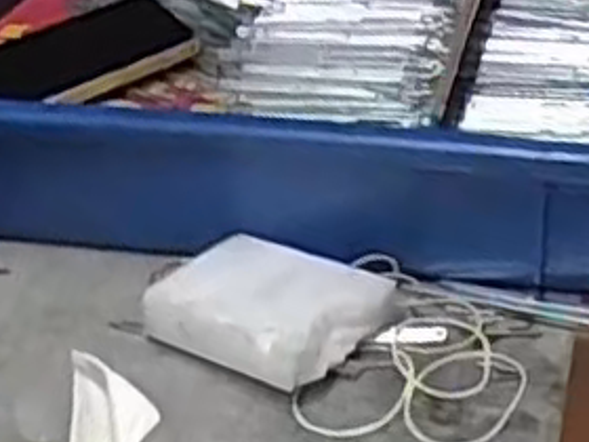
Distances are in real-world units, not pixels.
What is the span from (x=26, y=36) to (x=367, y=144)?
0.308 meters

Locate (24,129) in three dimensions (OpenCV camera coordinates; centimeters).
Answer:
(-11.1, -3.8, 51.5)

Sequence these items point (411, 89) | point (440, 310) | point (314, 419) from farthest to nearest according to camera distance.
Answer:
point (411, 89), point (440, 310), point (314, 419)

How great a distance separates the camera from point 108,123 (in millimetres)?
506

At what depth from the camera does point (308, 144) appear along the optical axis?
0.494 meters

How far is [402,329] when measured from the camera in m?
0.496

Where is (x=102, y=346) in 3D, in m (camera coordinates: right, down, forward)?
(-0.077, 0.050, 0.509)

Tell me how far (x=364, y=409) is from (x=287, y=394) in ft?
0.098

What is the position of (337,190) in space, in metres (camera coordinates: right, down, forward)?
(0.018, -0.013, 0.515)

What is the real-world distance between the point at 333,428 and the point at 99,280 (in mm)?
140

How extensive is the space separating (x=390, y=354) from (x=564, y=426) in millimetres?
73

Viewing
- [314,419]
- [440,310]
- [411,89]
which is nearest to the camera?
[314,419]

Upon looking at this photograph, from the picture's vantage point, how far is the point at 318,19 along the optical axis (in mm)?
623

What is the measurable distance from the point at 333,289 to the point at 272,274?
26 millimetres

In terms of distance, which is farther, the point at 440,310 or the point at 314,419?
the point at 440,310

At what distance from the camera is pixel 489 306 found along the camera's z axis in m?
0.505

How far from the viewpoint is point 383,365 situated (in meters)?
0.486

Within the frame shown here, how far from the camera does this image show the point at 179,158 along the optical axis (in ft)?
1.699

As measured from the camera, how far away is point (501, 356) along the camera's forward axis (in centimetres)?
48.4

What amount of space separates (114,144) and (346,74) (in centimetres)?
14.1

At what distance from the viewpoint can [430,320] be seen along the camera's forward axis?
19.97 inches

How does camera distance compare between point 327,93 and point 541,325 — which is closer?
point 541,325
